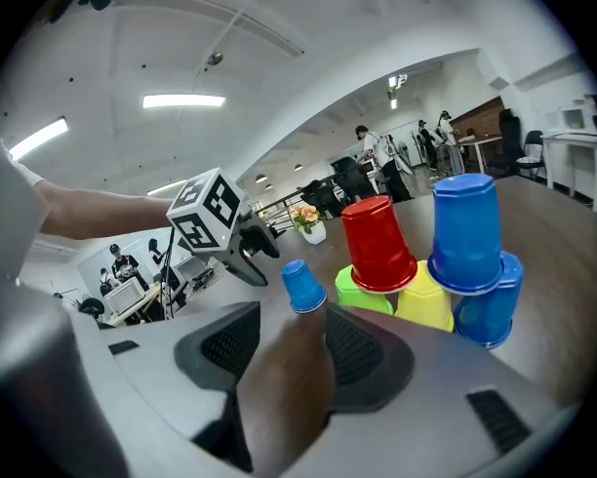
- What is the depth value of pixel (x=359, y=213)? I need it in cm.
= 11.8
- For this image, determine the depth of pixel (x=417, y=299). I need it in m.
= 0.106
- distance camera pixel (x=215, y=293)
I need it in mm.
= 504
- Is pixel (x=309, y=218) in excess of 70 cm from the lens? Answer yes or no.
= No.
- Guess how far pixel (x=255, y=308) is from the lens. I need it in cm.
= 9.1
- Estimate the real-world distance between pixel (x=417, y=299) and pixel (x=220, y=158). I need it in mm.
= 5134
